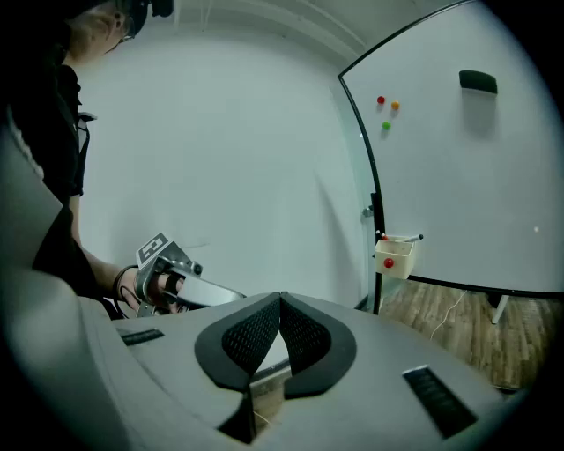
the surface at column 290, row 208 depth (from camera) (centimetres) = 77.1
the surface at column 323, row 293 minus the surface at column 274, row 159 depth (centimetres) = 16.7
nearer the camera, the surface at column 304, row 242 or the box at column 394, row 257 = box at column 394, row 257
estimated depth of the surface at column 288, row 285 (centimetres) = 75.6
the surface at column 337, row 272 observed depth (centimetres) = 96.6
